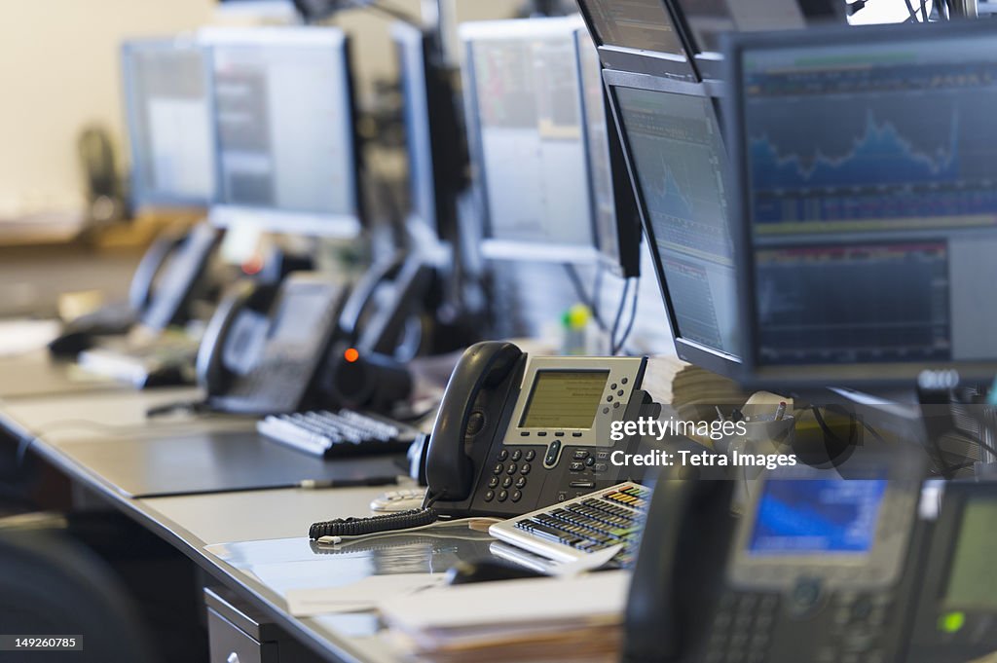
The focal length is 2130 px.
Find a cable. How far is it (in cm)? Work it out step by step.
Pixel: (405, 532)
Edge pixels: (317, 541), (500, 522)
Size in the image = sqrt((500 - 317)**2 + (541 - 522)**2) = 184 px
Real size ~ 20.5 cm
Distance from the camera = focal length * real size / size in the image = 2130 * 20.5 / 184 = 237.3 cm
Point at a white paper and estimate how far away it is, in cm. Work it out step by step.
Pixel: (509, 603)
Edge pixels: (382, 612), (627, 590)
Size in the image = sqrt((627 - 382)**2 + (612 - 590)**2) = 246 px
Real size ~ 22.2 cm
Distance from the camera = focal length * real size / size in the image = 2130 * 22.2 / 246 = 192.2 cm
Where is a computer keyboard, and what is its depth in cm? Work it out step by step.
Pixel: (338, 431)
Edge pixels: (256, 427), (418, 436)
Size in the image = sqrt((418 - 256)**2 + (436 - 427)**2) = 162 px
Real size ~ 22.5 cm
Distance from the camera = focal length * real size / size in the image = 2130 * 22.5 / 162 = 295.8 cm
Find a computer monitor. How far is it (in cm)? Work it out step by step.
Pixel: (683, 210)
Edge pixels: (648, 76), (720, 372)
Size in the image = sqrt((720 - 648)**2 + (372 - 76)**2) = 305 px
Real size ~ 33.5 cm
Distance from the camera = focal length * real size / size in the image = 2130 * 33.5 / 305 = 234.0 cm
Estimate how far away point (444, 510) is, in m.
2.419
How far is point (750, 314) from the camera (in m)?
1.982
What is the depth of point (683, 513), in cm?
192.1
